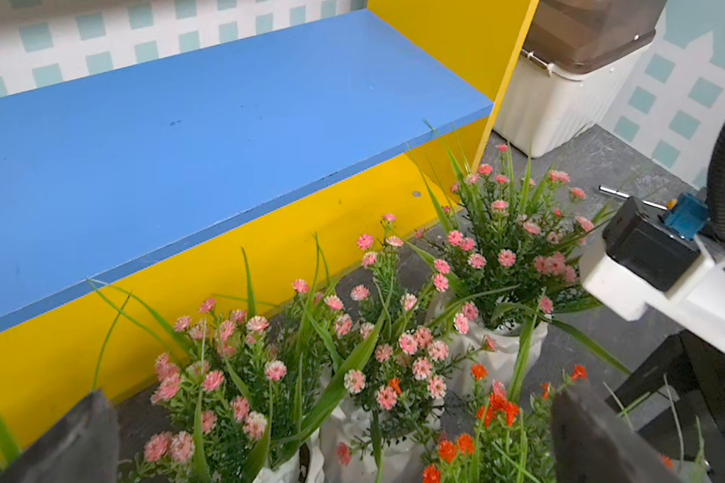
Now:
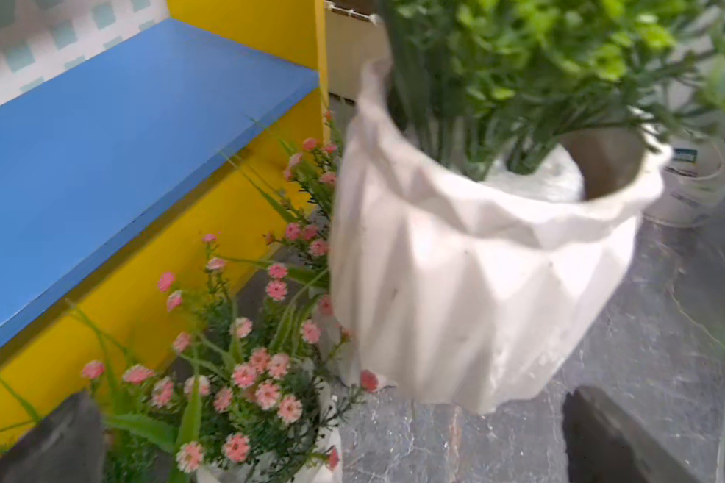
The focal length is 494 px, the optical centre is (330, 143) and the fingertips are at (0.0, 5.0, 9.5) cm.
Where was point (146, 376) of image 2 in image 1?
[338, 307]
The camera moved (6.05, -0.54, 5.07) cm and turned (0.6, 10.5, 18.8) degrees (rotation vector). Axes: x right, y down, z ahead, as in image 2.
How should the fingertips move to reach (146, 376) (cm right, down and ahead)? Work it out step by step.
In image 1: (338, 307)
Lens distortion: small
Corrected for the turn = (338, 307) rotated by (-0.6, -10.5, -18.8) degrees = (302, 317)
Parallax in x = 302 - 146 = 156 px
Pixels from centre = 302 - 330 = -28 px
Depth = (focal length * move right - pixels from centre * move ahead) / parallax = (494 * 6.05 - (-28) * 5.07) / 156 = (2988.7 - (-141.96)) / 156 = 3130.66 / 156 = 20.1 cm
Right of the camera: about -7.5 cm
Down from the camera: about 8.9 cm
Offset = (right, down, depth) - fingertips = (-7.5, 8.9, 20.1) - (0.0, 5.0, 9.5) = (-7.5, 3.9, 10.6) cm
Between the fingers? no
